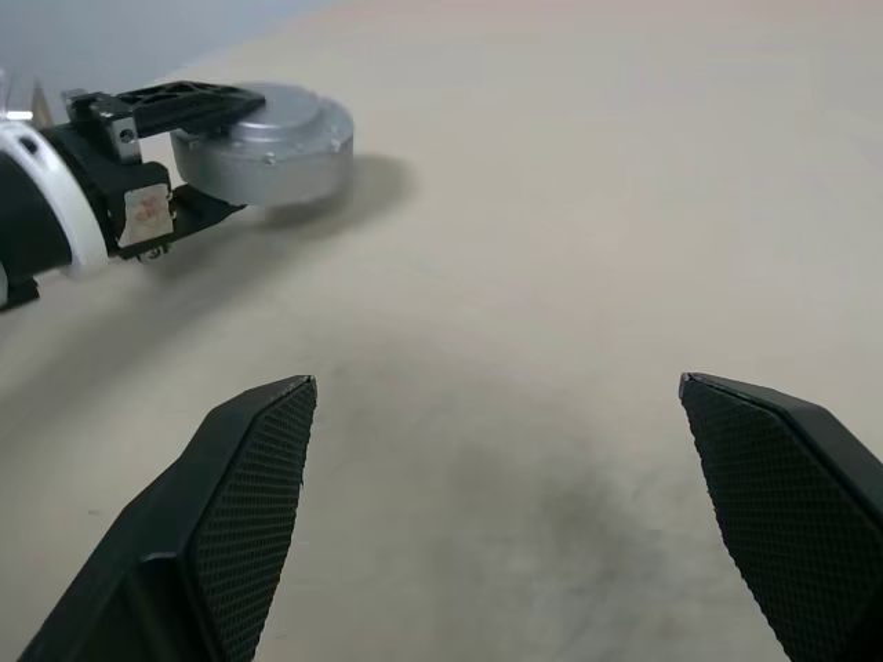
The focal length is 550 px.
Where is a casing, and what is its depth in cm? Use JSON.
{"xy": [261, 137], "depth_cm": 24.5}
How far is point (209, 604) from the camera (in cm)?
6.0
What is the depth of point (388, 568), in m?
0.158
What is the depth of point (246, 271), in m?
0.286
